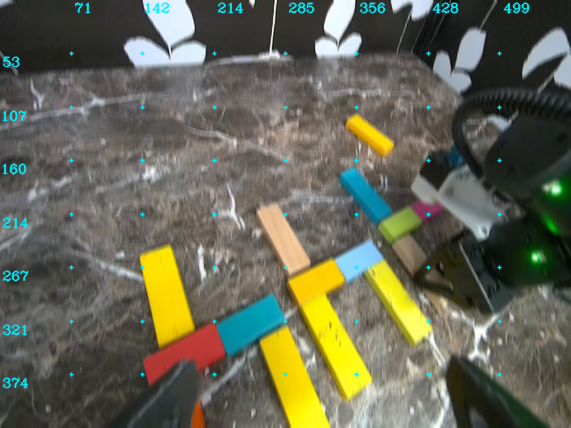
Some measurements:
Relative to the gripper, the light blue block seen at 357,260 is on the right.
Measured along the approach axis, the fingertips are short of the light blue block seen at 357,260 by 20 centimeters.
